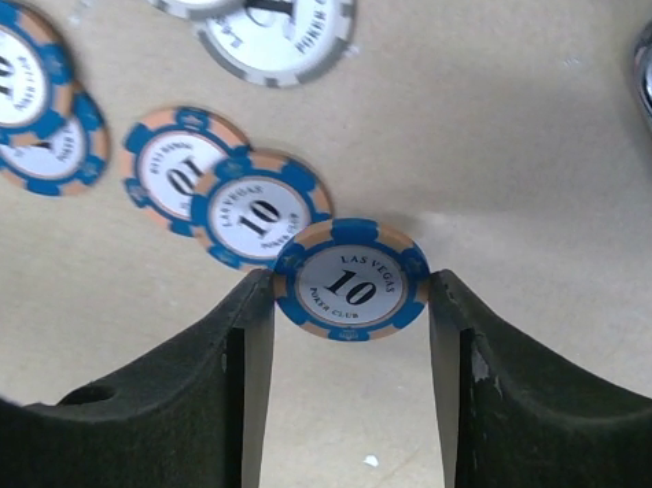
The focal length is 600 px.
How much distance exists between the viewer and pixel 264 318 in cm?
12.3

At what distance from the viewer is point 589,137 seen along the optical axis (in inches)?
5.87

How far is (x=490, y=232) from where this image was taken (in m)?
0.168

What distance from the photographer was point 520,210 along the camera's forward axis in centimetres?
16.3

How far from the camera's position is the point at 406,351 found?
19.5cm

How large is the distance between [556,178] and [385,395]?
0.096 m

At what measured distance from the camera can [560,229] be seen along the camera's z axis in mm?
164

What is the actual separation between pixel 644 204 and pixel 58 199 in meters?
0.169

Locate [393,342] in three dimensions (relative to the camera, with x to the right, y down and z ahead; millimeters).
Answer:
(22, 31, 193)

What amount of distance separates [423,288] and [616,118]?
0.065m

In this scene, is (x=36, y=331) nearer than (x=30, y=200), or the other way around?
(x=30, y=200)

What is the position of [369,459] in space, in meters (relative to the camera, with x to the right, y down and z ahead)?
(0.017, 0.081, 0.226)

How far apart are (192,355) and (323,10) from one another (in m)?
0.089

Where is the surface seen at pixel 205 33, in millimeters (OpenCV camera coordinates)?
(-30, -52, 147)

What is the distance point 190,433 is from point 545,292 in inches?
5.28

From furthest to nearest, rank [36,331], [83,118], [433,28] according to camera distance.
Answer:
[36,331], [83,118], [433,28]

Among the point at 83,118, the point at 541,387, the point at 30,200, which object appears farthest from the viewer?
the point at 30,200

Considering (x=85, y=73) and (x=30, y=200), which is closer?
(x=85, y=73)

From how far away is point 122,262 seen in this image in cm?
19.2

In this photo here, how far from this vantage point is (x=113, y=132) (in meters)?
0.168

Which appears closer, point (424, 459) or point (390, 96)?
point (390, 96)

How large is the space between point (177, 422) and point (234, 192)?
0.352 ft

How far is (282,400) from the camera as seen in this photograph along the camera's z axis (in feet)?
0.709
